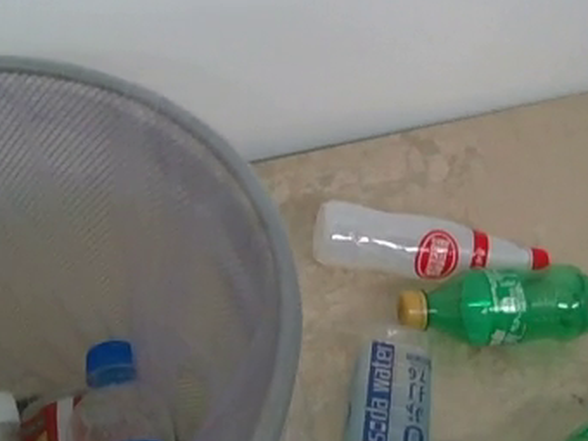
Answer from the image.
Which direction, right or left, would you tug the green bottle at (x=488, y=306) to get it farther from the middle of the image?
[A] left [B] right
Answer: B
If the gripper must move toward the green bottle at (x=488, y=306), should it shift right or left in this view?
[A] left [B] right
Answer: B
